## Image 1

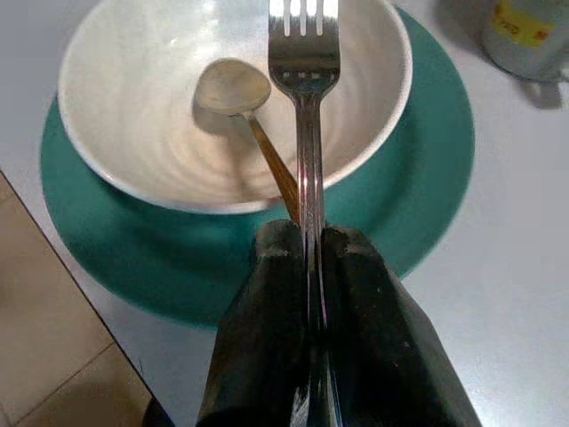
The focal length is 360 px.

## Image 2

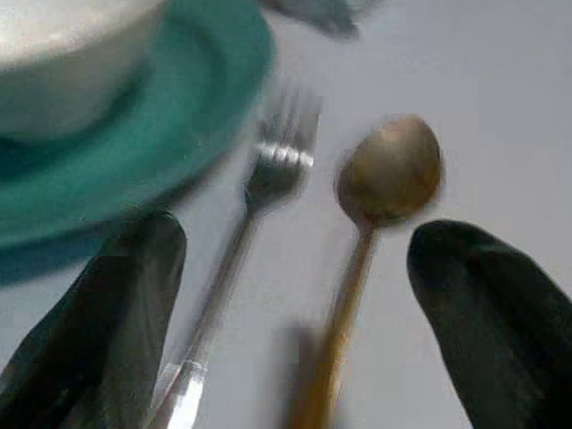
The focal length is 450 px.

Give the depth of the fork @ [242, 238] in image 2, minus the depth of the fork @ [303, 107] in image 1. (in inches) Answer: 1.7 in.
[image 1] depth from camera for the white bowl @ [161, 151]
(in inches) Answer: Approx. 7.2 in.
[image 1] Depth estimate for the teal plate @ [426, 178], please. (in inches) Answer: Approx. 6.9 in.
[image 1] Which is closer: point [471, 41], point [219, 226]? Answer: Point [219, 226].
